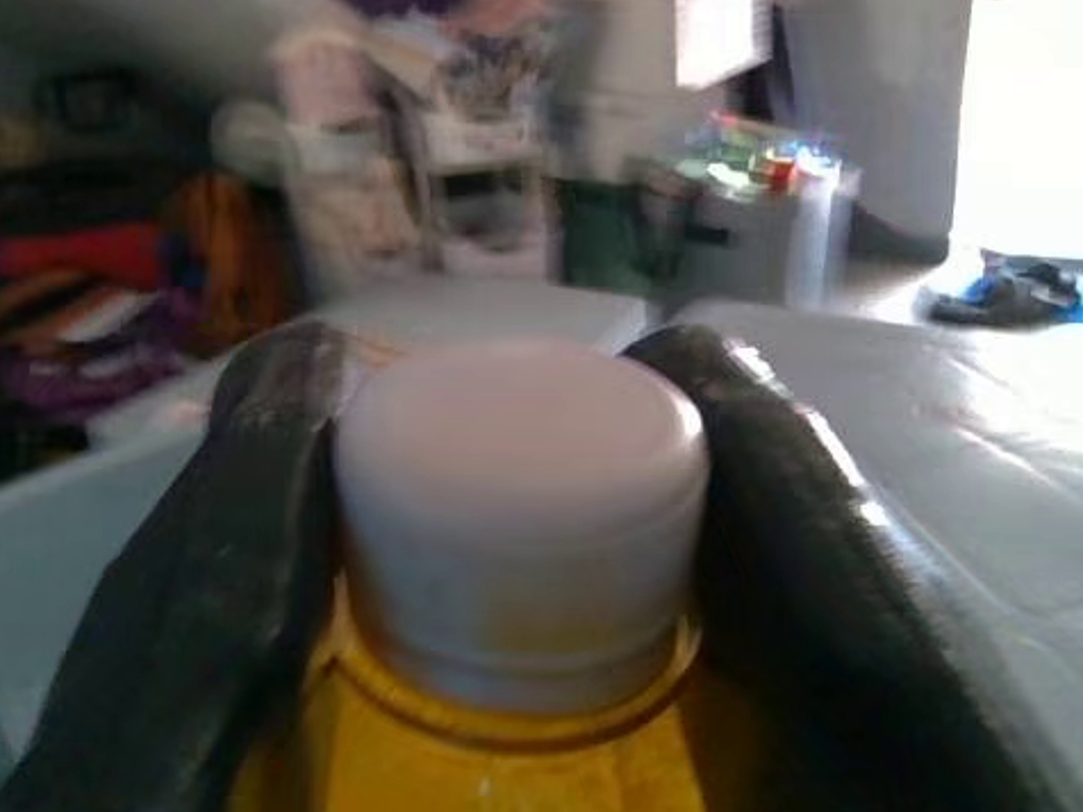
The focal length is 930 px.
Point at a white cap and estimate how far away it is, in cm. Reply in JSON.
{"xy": [524, 476], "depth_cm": 6.4}
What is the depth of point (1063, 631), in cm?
32.6
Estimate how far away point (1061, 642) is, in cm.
32.2
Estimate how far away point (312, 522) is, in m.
0.067
